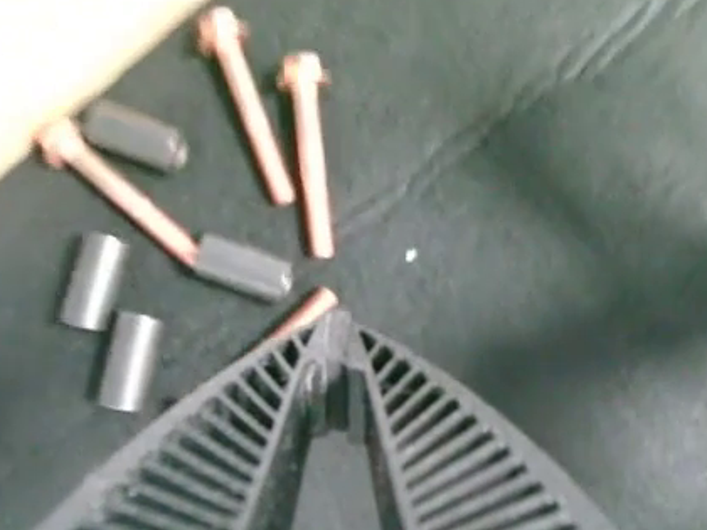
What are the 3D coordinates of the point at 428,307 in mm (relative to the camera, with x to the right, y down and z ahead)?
(27, 15, 272)

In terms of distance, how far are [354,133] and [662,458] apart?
158mm

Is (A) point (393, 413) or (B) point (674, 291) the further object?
(B) point (674, 291)

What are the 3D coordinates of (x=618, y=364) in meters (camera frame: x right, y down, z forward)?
(0.094, 0.035, 0.269)

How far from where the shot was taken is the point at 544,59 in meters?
0.274

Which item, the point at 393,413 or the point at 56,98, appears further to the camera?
the point at 56,98

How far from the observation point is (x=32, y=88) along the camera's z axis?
0.835ft

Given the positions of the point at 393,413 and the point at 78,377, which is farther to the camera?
the point at 78,377

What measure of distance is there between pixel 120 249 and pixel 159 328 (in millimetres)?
31

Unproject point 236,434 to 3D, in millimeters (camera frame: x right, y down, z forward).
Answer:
(-15, 21, 99)

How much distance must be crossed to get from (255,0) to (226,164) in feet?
0.201

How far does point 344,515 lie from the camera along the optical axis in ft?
0.889

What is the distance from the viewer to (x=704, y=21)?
0.275m

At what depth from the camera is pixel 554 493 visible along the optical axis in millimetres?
88

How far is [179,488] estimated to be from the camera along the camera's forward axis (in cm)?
9.1

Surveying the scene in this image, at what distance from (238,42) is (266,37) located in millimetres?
11

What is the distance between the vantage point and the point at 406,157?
0.277 m

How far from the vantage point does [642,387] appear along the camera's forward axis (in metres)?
0.268

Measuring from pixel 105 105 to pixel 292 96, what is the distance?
0.064 meters

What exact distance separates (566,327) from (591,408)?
0.029 m

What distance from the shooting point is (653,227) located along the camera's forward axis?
0.272m
